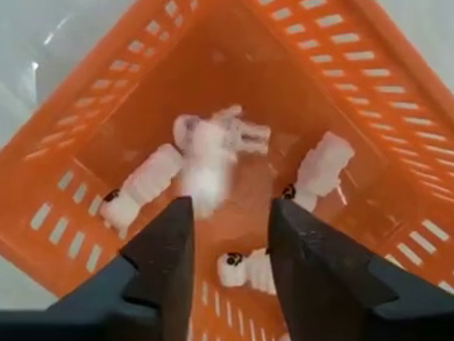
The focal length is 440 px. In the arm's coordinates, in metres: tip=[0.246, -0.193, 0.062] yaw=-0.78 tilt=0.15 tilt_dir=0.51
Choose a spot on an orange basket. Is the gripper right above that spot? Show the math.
Orange basket: at (283, 111)
Spot straight below the gripper: (223, 167)
Error right in the image ≈ 0.024 m
Error up in the image ≈ 0.020 m
Image right, in the arm's axes = (cos(yaw), sin(yaw)) = (cos(-0.78), sin(-0.78)) = (0.711, -0.703)
Image up, in the arm's axes = (-sin(yaw), cos(yaw)) = (0.703, 0.711)
Move = error right × image right + error up × image up = 0.024 × (0.711, -0.703) + 0.020 × (0.703, 0.711) = (0.031, -0.003) m
New position = tip + move = (0.246, -0.193) + (0.031, -0.003) = (0.277, -0.196) m
Length of the move = √(0.031² + (-0.003)²) = 0.031 m
Lined up (within 0.02 m)? 0.031 ≥ 0.02, so no
